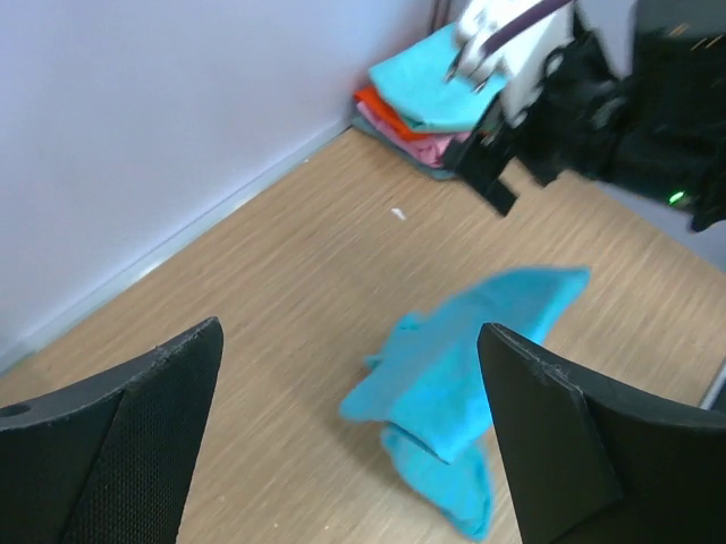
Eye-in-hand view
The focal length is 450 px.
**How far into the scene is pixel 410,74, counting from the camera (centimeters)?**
Around 74.7 cm.

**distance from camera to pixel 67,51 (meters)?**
Around 0.420 m.

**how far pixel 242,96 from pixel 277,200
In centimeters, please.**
Around 17.2 cm.

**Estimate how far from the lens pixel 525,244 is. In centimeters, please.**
Around 72.4 cm.

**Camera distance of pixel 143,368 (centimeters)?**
Around 9.8 cm.

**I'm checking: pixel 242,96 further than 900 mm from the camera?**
No.

